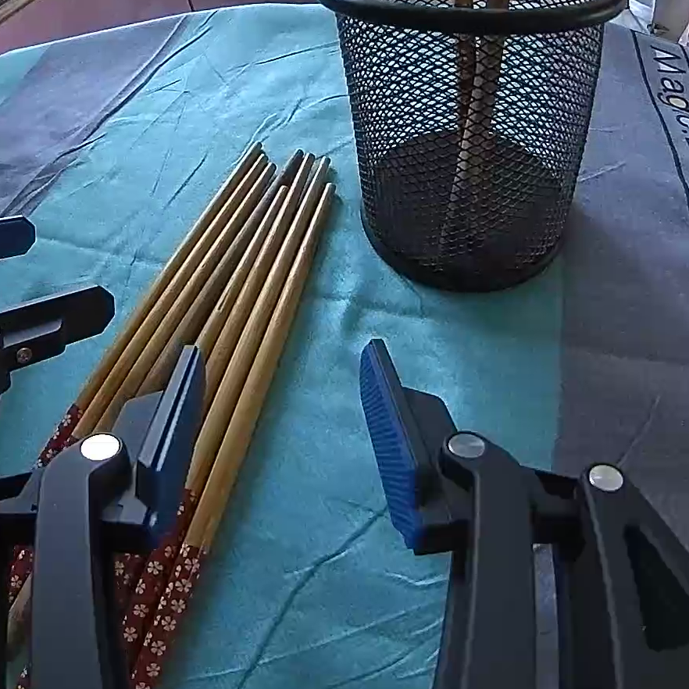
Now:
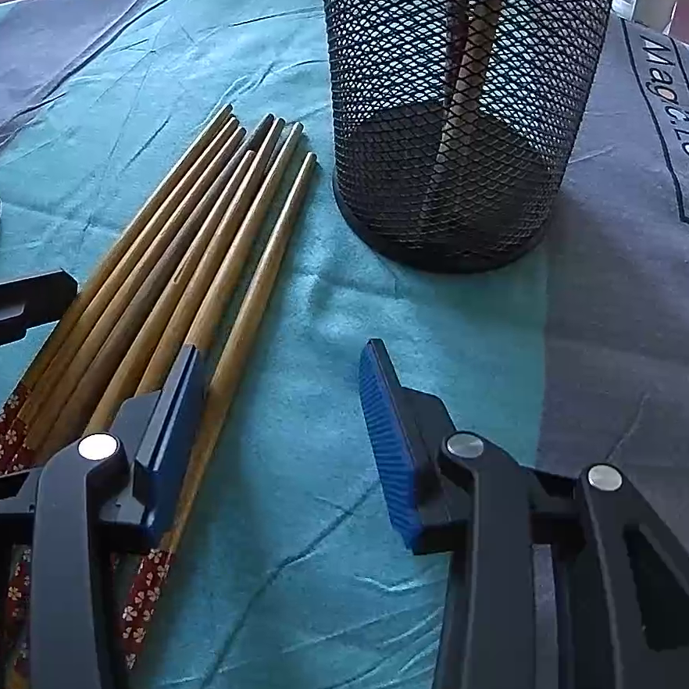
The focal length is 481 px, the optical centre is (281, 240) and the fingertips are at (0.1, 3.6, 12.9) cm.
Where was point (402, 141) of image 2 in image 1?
[419, 174]
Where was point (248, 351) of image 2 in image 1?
[275, 369]
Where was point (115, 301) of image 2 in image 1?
[160, 328]
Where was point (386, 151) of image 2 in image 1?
[404, 183]
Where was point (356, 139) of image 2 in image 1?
[378, 173]
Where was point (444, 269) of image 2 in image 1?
[464, 288]
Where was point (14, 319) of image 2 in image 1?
[51, 335]
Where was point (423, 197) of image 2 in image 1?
[441, 223]
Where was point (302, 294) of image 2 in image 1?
[334, 317]
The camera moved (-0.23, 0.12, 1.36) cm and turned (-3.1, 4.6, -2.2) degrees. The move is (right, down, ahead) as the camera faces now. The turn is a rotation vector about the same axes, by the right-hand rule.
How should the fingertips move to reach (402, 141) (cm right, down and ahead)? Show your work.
Same point in image 1: (419, 174)
Lens distortion: small
Without the rotation = (419, 174) rotated by (3.1, -4.6, 2.2) degrees = (382, 153)
Shift in x = 382 - 402 = -20 px
Pixels from centre = 382 - 281 = 101 px
Depth = (focal length × move right - pixels from centre × move ahead) / shift = (481 × (-0.23) - 101 × 1.36) / (-20) = (-110.63 - 137.36) / (-20) = -247.99 / (-20) = 12.4 cm
Right of the camera = (x - centre x) × depth / focal length = (402 - 281) × 12.4 / 481 = 3.1 cm
Down from the camera = (y - centre y) × depth / focal length = (141 - 240) × 12.4 / 481 = -2.6 cm
From the fingertips = (right, down, depth) - fingertips = (3.1, -2.6, 12.4) - (0.1, 3.6, 12.9) = (3.0, -6.2, -0.5) cm
Between the fingers? no
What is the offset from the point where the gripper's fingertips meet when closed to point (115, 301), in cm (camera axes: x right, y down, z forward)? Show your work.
Same point in image 1: (160, 328)
Lens distortion: small
Without the rotation = (160, 328) rotated by (3.1, -4.6, 2.2) degrees = (116, 298)
Shift in y = 298 - 301 = -3 px, too small to triangulate
Estimated depth ≈ 14.4 cm
Right of the camera ≈ -5.2 cm
Down from the camera ≈ 1.9 cm
From the fingertips = (right, down, depth) - fingertips = (-5.2, 1.9, 14.4) - (0.1, 3.6, 12.9) = (-5.3, -1.7, 1.5) cm
Between the fingers? no
